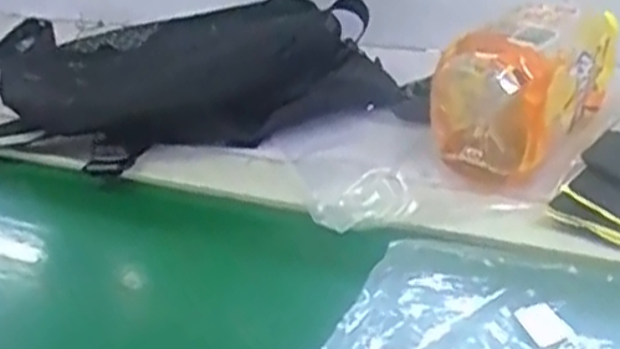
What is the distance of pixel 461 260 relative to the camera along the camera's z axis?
0.509 metres

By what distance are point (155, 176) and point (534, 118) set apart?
0.272m

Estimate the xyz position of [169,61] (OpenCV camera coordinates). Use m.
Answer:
(-0.095, -0.077, 0.573)

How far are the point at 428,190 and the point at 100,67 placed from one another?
0.228m

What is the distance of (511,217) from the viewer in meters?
0.530

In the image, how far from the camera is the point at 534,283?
0.481m

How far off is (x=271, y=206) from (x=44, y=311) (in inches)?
9.32

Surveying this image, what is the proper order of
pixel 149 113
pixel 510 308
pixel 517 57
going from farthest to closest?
pixel 149 113, pixel 517 57, pixel 510 308

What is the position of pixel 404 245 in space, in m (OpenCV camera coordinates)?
(0.060, 0.045, 0.526)

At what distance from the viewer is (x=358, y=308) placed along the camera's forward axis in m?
0.482

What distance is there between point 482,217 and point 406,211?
0.049 m

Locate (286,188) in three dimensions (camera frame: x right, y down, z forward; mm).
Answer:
(-17, 10, 620)

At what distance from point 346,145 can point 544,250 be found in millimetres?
193

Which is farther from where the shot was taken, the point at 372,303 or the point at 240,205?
the point at 240,205

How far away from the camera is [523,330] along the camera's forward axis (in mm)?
448

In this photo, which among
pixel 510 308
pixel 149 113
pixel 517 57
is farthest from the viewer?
pixel 149 113

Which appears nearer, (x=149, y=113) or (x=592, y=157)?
(x=592, y=157)

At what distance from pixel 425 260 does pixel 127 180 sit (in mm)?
243

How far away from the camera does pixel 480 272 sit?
0.496 metres

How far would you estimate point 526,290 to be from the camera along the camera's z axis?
0.477 metres

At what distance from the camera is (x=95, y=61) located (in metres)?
0.520

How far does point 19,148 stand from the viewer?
0.714 meters
